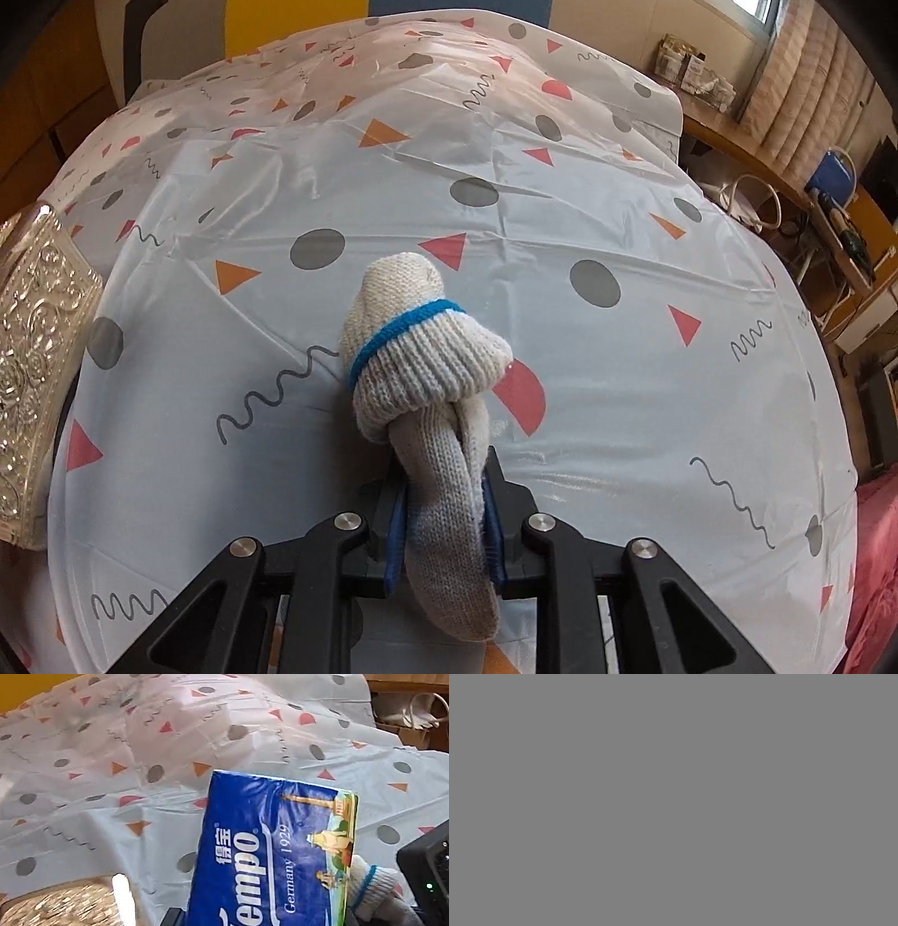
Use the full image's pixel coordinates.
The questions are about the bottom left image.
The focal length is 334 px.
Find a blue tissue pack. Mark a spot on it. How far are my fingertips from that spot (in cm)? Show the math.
Where the fingertips would meet: at (256, 913), depth ≈ 13.1 cm
Blue tissue pack: at (269, 888), depth ≈ 10.3 cm
Forward = object depth − fingertip depth = 10.3 − 13.1 = -2.8 cm
Right of the fingertips ≈ 0.4 cm
Down from the fingertips ≈ -1.6 cm
Distance = √(forward² + right² + down²) = √((-2.8)² + 0.4² + (-1.6)²) = 3.2 cm
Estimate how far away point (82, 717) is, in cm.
63.4
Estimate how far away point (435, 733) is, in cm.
101.1
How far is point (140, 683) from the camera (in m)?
0.633
